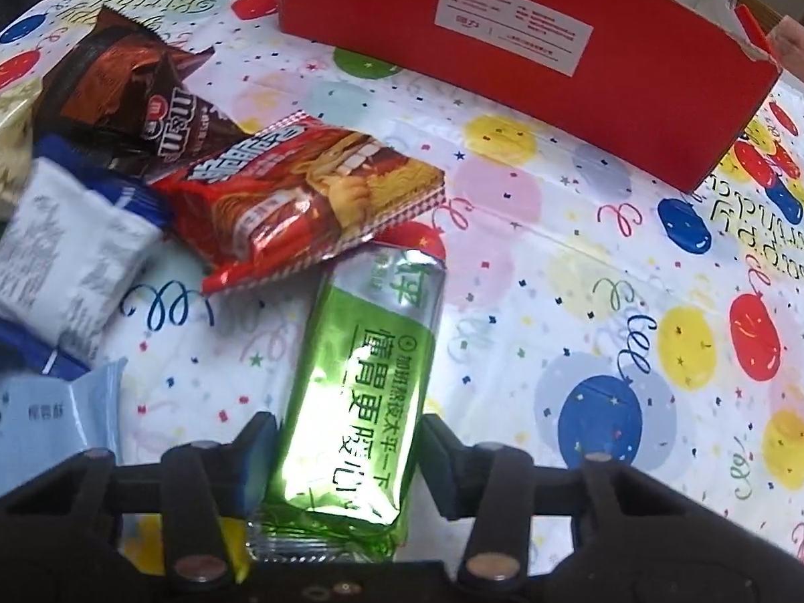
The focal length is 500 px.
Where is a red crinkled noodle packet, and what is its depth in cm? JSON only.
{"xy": [307, 201], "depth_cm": 15.7}
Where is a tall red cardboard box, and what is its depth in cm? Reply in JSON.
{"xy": [494, 27], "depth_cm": 22.3}
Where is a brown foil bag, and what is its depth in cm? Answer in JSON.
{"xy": [126, 94], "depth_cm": 19.4}
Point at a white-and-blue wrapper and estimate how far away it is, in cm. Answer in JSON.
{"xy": [73, 261], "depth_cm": 16.0}
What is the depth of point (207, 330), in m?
0.185
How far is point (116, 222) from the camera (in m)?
0.164
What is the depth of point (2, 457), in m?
0.138
